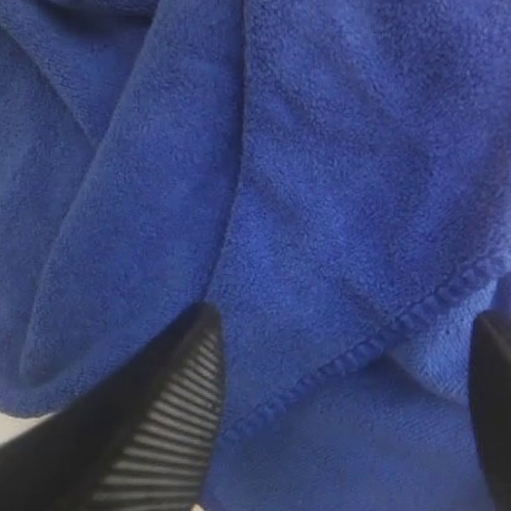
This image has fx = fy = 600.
the hem at (446, 299) lateral offset from the fingertips ... right: 2.7 cm
jaw tips to the hem at (446, 299) forward along the approach axis ... 3.4 cm
